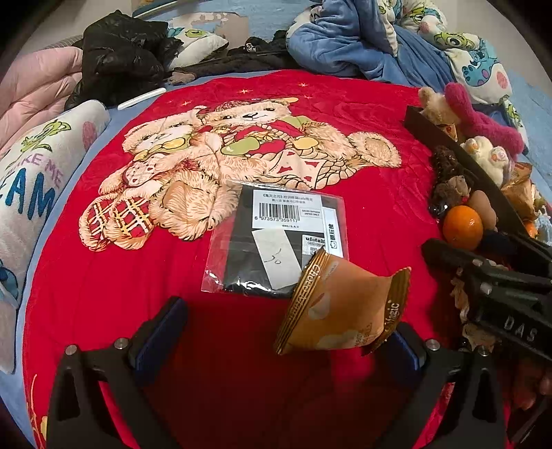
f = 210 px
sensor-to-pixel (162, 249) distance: 12.0 centimetres
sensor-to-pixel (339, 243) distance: 12.1 centimetres
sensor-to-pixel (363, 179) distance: 16.7 centimetres
